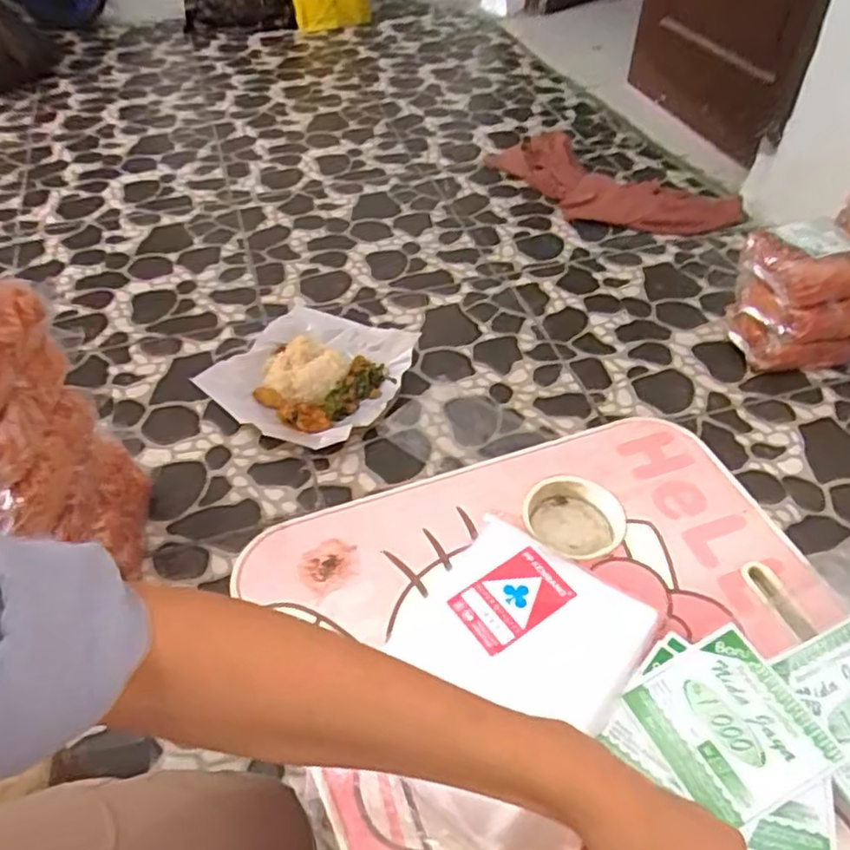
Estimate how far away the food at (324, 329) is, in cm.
93.9
